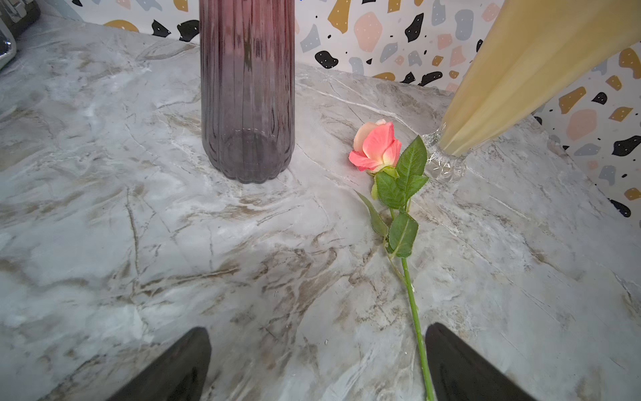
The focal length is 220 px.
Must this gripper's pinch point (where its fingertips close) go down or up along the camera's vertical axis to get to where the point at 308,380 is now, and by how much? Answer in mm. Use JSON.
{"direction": "down", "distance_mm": 78}

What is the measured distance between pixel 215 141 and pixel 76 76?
228 millimetres

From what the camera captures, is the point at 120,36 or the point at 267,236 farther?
the point at 120,36

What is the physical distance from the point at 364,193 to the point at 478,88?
0.168 meters

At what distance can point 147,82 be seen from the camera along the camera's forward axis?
309 millimetres

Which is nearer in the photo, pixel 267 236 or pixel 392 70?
pixel 267 236

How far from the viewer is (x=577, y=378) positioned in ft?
0.758

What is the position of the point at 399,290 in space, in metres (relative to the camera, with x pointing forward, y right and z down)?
(0.236, 0.087, 0.080)

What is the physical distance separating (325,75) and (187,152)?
0.286 m

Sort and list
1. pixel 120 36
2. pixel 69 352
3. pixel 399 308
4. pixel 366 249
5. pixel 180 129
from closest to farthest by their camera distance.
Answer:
1. pixel 69 352
2. pixel 399 308
3. pixel 366 249
4. pixel 180 129
5. pixel 120 36

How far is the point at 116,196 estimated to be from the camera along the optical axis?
21.9cm

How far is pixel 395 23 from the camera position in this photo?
424 mm

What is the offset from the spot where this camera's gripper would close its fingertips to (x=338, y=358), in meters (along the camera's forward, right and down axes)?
(0.096, 0.018, 0.069)

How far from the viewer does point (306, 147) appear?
312 mm

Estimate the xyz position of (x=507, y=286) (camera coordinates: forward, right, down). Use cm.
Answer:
(26.8, 22.9, 8.7)

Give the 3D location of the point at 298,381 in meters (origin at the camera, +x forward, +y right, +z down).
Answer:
(0.178, -0.014, 0.128)

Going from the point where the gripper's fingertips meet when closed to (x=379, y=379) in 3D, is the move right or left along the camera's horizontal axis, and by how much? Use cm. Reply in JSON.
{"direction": "right", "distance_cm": 5.4}

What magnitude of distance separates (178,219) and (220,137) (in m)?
0.086

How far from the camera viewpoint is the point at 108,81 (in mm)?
292

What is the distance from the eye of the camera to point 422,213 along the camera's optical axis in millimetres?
298

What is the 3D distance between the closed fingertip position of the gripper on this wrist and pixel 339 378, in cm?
12.1

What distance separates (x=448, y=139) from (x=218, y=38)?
289 mm

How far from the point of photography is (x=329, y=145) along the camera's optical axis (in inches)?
12.78

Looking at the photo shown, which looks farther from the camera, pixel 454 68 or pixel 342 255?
pixel 454 68

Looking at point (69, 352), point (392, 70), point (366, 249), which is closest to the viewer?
point (69, 352)

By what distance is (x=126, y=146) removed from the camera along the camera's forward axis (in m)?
0.250

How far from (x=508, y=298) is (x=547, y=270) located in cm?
9.3
